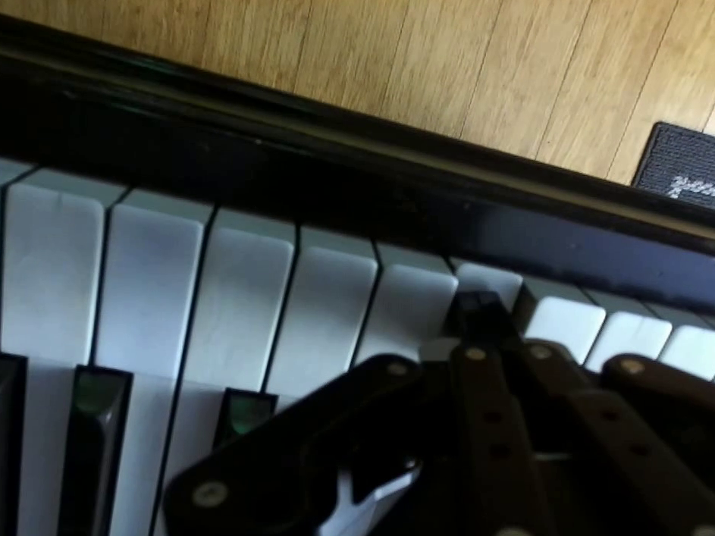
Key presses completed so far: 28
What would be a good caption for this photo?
A dark gripper reaches down to the keys of a piano.

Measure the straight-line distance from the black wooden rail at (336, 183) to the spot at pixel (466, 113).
It comes to 78.0 centimeters.

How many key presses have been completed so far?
28 key presses

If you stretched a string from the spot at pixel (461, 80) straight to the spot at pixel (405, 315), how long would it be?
The distance is about 78.5 centimeters.

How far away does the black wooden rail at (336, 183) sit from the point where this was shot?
The black wooden rail at (336, 183) sits about 15.9 centimeters away.

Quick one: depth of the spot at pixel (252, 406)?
It's 16.1 centimeters away.

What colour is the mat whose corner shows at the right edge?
Dark grey or black

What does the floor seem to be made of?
Wood planks

